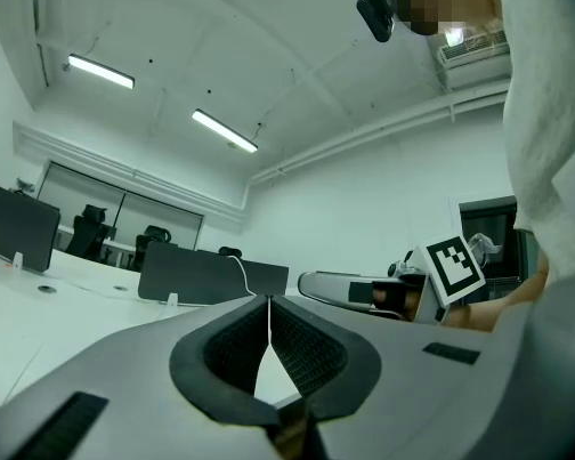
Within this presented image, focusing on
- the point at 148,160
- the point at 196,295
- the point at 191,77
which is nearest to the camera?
the point at 196,295

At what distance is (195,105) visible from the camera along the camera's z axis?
2.16 m

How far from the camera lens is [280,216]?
3419mm

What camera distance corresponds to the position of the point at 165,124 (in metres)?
2.60

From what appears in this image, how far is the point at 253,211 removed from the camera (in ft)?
13.26

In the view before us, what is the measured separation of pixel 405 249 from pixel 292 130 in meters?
2.64

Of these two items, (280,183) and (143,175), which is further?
(280,183)

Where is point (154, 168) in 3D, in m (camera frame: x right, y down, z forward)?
(-2.568, -1.171, 2.641)

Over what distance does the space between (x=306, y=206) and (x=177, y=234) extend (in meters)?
2.71

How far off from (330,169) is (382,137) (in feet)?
3.28

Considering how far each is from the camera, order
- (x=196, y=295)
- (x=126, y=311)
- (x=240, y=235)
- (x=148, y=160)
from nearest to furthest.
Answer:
(x=126, y=311) < (x=196, y=295) < (x=148, y=160) < (x=240, y=235)

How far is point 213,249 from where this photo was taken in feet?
12.07

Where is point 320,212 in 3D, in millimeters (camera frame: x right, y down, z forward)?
(534, -276, 2811)

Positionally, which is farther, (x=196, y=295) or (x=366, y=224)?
(x=366, y=224)

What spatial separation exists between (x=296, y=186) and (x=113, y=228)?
3.37 meters

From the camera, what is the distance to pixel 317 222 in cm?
280.3

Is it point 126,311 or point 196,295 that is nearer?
point 126,311

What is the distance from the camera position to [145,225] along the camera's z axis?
2.74m

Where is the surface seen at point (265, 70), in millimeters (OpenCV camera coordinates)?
(-246, -2160, 1767)

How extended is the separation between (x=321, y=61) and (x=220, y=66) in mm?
1376

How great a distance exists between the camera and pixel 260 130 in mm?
2932

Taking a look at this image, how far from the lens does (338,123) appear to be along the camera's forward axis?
103.08 inches

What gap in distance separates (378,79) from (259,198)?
10.760 feet
